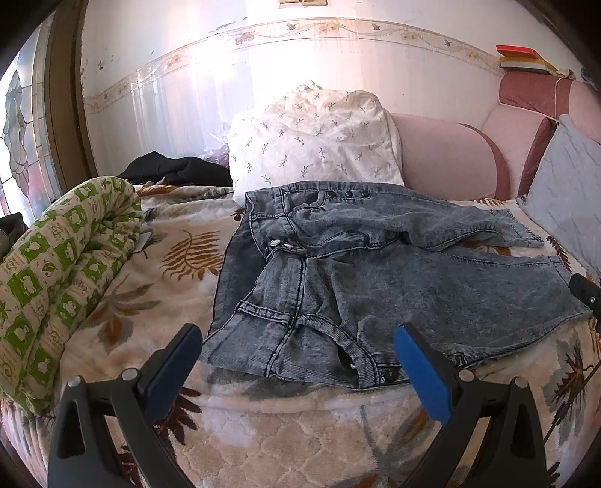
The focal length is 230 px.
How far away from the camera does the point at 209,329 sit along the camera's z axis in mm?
226

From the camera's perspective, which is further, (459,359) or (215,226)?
(215,226)

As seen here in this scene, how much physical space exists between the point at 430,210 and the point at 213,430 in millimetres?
463

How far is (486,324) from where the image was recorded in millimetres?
192

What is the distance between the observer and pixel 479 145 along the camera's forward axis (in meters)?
0.452

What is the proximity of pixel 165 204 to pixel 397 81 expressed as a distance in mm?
817

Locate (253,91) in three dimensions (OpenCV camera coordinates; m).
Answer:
(-0.150, -0.576, 0.636)

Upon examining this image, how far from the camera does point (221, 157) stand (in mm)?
547

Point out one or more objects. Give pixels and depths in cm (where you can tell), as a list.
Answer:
- rolled green-and-white quilt (56, 278)
- white patterned pillow (312, 139): 40.8 cm
- leaf-patterned bed cover (263, 420): 14.6 cm

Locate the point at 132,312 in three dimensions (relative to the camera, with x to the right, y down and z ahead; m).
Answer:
(-0.215, 0.071, 0.241)

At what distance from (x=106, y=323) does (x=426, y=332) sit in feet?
1.228

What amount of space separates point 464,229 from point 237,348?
0.331 metres

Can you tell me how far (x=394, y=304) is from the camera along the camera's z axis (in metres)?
0.229

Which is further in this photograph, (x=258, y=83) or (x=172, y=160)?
(x=258, y=83)

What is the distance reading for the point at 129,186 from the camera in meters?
0.346

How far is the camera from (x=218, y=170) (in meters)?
0.521

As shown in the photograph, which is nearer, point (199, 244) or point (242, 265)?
point (242, 265)

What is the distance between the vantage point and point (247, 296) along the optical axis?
0.794ft
